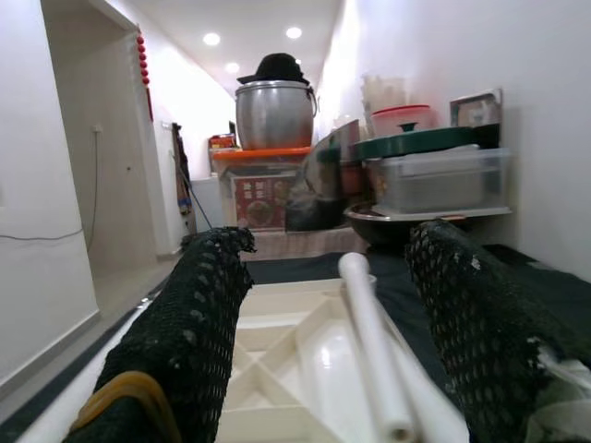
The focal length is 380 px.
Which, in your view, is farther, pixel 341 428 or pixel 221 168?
pixel 221 168

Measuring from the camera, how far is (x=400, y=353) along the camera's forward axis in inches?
15.84

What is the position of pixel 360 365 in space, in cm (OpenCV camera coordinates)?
(7.4, 17.1, 42.8)

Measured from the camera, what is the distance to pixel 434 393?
32.4 cm

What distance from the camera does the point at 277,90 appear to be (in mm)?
1336

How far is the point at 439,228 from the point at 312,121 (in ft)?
4.545

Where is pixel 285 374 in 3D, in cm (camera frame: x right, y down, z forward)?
(-1.1, 18.3, 43.3)

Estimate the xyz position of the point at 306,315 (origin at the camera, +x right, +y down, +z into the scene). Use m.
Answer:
(0.017, 0.158, 0.598)

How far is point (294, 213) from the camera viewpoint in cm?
129.7

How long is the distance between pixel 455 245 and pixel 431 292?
1.3 cm

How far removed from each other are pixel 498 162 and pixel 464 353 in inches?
36.46

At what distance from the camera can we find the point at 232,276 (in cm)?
8.4

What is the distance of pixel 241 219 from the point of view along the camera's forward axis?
1347 mm

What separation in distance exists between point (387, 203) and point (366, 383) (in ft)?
2.155

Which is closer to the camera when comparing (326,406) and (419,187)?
(326,406)

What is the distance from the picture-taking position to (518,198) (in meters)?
0.875

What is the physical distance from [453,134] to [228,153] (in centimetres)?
73.4

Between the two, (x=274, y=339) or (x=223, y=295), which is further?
(x=274, y=339)

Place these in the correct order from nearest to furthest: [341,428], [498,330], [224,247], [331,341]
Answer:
[498,330] < [224,247] < [341,428] < [331,341]

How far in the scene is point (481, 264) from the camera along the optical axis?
7.3 cm

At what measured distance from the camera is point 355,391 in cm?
39.4

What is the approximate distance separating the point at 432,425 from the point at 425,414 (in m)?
0.014

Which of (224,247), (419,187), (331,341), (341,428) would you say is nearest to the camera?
(224,247)
